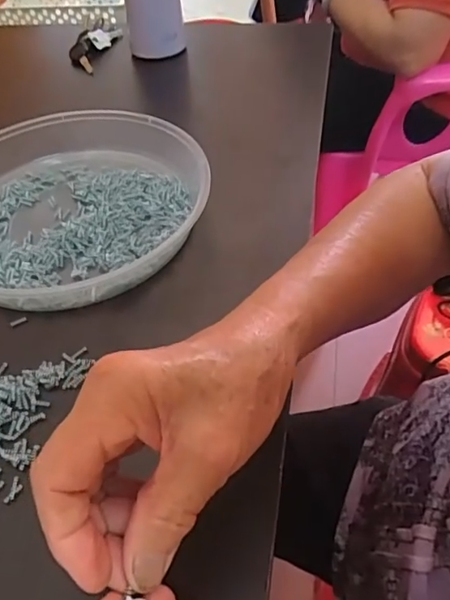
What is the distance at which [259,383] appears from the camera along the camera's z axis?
20.7 cm

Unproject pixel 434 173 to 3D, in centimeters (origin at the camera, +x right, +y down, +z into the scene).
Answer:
(12.6, -7.8, 32.3)

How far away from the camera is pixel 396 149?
100.0cm

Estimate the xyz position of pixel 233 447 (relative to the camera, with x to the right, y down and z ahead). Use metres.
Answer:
(0.002, 0.054, 0.194)

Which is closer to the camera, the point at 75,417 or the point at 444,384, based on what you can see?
the point at 75,417

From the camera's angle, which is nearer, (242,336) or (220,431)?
(220,431)

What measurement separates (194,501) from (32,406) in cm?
15.9

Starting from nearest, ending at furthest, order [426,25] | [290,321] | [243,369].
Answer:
[243,369] < [290,321] < [426,25]

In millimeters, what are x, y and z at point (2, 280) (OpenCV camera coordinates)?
(-168, -15, 379)

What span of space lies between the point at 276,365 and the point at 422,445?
0.208 meters

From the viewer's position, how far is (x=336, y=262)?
0.272 meters

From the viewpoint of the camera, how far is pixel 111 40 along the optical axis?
2.299 feet

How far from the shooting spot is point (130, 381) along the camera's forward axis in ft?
0.606

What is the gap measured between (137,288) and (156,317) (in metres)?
0.028

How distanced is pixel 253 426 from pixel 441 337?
617mm

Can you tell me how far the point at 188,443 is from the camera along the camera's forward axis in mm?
191

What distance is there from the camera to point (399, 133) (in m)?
0.967

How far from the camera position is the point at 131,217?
1.389 feet

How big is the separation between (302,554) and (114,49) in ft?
2.212

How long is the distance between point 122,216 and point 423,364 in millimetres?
473

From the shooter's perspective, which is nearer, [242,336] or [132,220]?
[242,336]

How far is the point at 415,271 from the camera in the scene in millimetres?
315

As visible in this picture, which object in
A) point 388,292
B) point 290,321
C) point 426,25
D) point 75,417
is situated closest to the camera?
point 75,417
